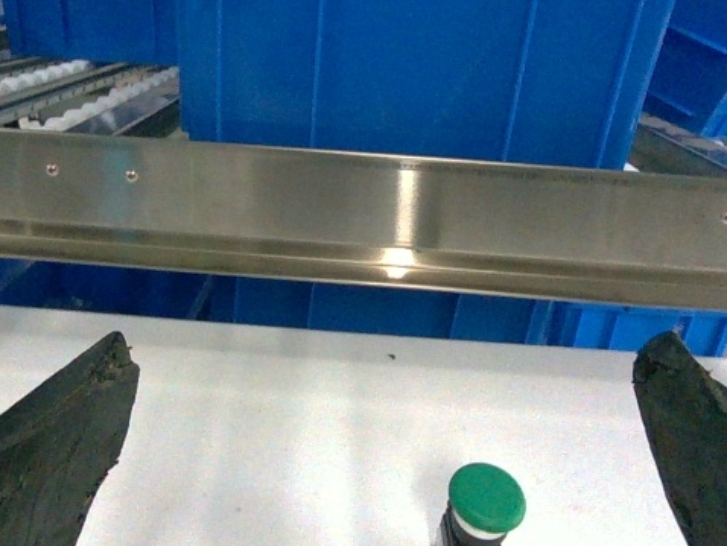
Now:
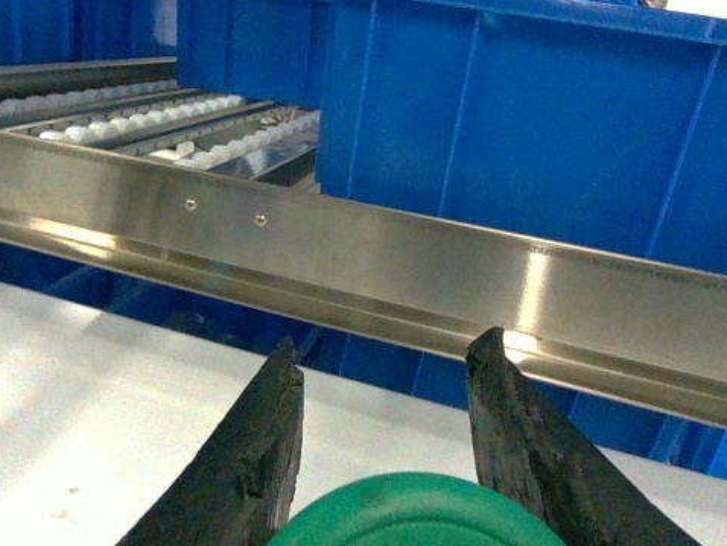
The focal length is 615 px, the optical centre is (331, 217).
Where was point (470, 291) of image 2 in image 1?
[350, 216]
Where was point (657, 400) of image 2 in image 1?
[526, 290]
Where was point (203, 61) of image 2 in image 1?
[37, 26]
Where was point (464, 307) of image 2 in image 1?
[345, 233]
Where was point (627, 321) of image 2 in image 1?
[493, 223]
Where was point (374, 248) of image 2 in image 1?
[252, 188]
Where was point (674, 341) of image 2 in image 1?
[534, 234]
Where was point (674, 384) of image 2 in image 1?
[538, 273]
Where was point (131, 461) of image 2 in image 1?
hidden
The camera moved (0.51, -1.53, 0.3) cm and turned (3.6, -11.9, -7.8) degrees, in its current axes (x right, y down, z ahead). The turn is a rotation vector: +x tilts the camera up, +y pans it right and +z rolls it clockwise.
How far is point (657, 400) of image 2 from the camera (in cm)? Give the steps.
In image 1: (526, 290)
Lens distortion: small
Without the rotation = (526, 290) rotated by (-3.6, 11.9, 7.8) degrees = (665, 376)
Disparity in y = 376 - 400 = -24 px
Pixels from centre = 376 - 217 = 159 px
Depth = (focal length · move down - pixels from centre · move ahead) / disparity = (615 · (-1.53) - 159 · 0.3) / (-24) = (-940.95 - 47.7) / (-24) = -988.65 / (-24) = 41.2 cm
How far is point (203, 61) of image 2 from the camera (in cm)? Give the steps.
In image 1: (37, 26)
Lens distortion: small
Without the rotation = (37, 26) rotated by (-3.6, 11.9, 7.8) degrees = (208, 52)
Disparity in y = 52 - 61 = -9 px, too small to triangulate
Depth by eye ≈ 95.1 cm
